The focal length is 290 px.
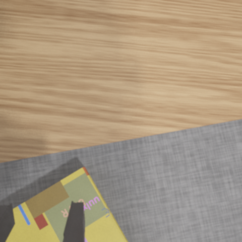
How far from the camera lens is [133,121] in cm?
21.5

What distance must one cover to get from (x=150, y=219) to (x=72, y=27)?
0.517 ft

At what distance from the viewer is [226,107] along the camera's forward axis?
221 millimetres

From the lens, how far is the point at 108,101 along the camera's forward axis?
217 millimetres

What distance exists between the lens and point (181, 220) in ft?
0.667

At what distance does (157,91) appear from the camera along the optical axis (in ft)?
0.724

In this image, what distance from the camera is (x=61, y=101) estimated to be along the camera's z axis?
0.705 ft

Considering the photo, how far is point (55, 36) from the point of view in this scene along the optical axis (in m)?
0.225

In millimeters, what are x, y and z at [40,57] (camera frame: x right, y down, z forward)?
(-62, -49, 221)

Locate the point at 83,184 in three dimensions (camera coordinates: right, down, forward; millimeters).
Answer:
(-25, 41, 187)

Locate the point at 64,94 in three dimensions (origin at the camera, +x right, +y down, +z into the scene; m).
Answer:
(-0.043, -0.020, 0.216)

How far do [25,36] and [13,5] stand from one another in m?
0.029

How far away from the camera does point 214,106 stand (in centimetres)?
22.1

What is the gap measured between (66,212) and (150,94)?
10.4 centimetres

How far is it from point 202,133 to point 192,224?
0.066 metres

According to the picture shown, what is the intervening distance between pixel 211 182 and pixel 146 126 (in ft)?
0.205

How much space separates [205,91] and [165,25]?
0.204 ft

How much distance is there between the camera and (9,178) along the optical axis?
202 millimetres
